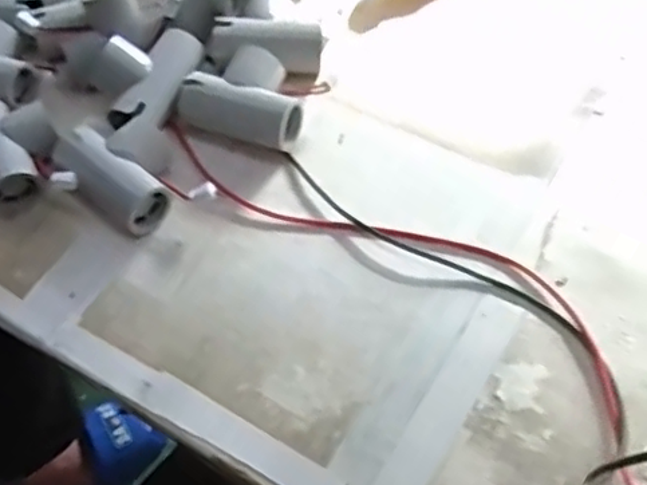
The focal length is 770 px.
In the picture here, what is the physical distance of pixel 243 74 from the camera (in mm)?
497

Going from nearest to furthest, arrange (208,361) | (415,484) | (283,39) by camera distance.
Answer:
(415,484), (208,361), (283,39)

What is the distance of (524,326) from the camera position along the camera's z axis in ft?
1.367

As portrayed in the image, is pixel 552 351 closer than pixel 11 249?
Yes

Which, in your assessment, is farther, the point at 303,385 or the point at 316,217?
the point at 316,217

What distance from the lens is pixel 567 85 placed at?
52.5cm

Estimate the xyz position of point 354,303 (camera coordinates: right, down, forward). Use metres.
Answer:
(0.017, 0.034, 0.431)

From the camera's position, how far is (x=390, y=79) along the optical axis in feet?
1.739

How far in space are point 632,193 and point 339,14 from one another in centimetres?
23.7

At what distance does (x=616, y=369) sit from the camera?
402mm

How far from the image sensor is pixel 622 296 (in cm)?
42.8

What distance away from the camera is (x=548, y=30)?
556 millimetres

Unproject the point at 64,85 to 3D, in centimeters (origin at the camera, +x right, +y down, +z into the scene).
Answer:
(-18.4, -11.2, 54.3)

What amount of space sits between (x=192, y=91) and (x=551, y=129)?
0.231 m

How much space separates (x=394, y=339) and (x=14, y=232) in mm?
241

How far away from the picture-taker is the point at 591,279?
43.3 cm

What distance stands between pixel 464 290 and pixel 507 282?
0.080 ft

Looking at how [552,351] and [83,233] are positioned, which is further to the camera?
[83,233]

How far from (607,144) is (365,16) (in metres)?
0.194

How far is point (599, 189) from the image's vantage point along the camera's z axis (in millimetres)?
468

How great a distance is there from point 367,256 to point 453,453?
0.410ft

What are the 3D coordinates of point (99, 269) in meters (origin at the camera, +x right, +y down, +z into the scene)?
(-0.131, 0.016, 0.445)

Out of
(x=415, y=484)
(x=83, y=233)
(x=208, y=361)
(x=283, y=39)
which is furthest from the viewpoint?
(x=283, y=39)
